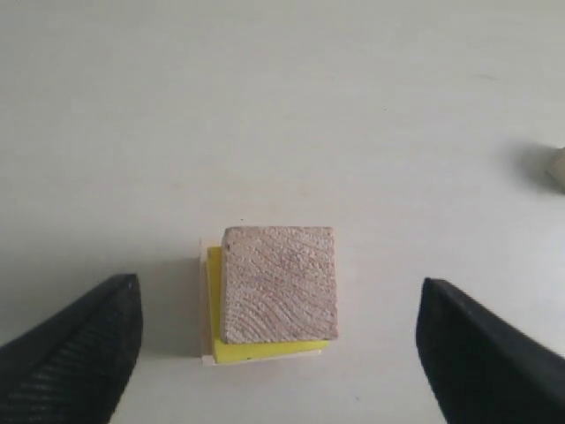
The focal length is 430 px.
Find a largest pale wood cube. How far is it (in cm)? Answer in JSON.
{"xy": [279, 298], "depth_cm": 18.6}
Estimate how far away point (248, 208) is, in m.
0.392
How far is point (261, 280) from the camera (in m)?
0.186
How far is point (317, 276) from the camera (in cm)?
19.1
